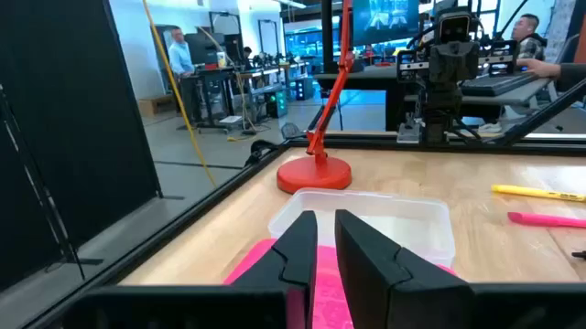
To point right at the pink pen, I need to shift 324 mm right and 153 mm down.
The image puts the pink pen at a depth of 408 mm.
